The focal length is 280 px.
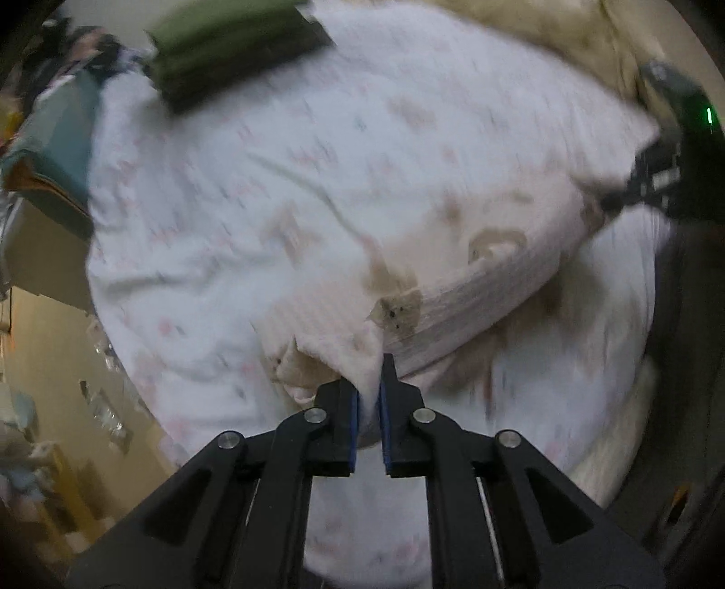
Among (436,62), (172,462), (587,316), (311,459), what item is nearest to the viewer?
(311,459)

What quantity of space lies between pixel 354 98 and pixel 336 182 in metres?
0.16

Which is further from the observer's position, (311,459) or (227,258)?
(227,258)

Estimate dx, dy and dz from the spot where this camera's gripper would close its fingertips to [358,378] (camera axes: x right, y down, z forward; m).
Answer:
(-0.001, -0.002, -0.028)

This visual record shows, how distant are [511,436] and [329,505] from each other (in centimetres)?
19.9

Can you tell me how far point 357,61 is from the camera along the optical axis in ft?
1.15

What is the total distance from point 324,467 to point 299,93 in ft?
1.43

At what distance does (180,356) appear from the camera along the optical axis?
21.7cm

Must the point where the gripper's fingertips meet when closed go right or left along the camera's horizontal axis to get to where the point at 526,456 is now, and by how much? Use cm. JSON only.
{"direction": "right", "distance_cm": 4.6}

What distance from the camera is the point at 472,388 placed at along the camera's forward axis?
0.708ft

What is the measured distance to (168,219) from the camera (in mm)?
270

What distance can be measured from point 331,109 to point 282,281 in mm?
243

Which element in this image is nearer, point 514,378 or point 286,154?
point 514,378

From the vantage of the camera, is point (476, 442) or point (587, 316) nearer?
point (476, 442)

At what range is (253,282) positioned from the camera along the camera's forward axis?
0.24 metres

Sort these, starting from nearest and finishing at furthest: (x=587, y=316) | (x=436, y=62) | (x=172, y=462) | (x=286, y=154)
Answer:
(x=172, y=462)
(x=587, y=316)
(x=286, y=154)
(x=436, y=62)

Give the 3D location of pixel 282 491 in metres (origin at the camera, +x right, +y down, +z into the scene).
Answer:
(-0.019, 0.048, 0.052)

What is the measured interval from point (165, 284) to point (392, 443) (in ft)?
0.92

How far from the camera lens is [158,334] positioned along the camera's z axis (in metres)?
0.22

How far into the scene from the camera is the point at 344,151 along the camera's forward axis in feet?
0.95

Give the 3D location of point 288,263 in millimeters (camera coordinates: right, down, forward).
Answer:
(-69, -26, 250)

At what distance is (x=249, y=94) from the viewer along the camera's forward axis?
336mm

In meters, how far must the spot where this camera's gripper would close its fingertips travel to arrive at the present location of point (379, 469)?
0.13

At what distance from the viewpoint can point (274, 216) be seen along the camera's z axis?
0.27 metres

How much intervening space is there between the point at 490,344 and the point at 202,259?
11.33 inches

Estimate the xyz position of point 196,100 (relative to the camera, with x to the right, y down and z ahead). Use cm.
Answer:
(-28.0, -31.9, 32.4)

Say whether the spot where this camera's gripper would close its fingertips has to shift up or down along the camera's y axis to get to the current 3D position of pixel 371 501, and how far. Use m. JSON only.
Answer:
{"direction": "down", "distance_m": 0.146}
